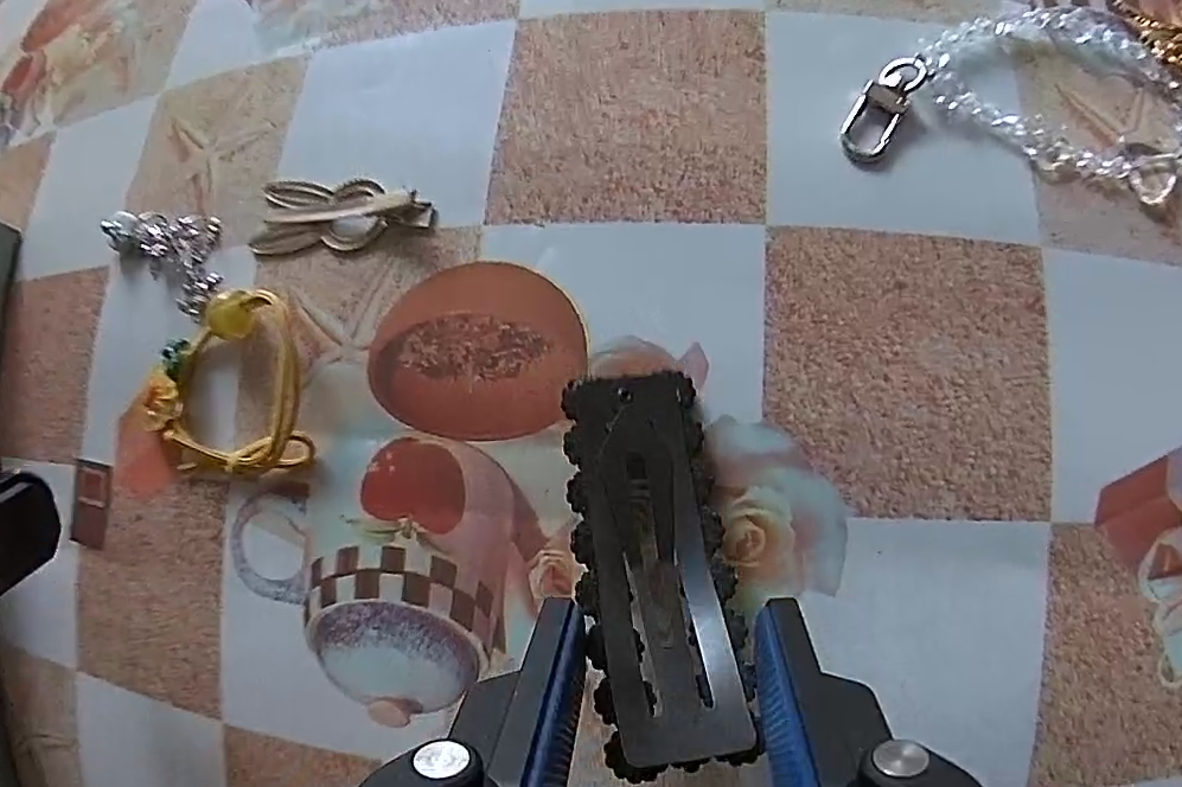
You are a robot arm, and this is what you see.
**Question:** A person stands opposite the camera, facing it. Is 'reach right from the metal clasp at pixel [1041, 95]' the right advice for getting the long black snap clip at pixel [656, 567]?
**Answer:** yes

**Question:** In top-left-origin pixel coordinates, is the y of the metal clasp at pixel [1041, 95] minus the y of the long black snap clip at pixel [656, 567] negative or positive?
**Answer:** negative

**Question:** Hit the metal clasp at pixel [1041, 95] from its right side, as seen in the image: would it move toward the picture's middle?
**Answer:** yes

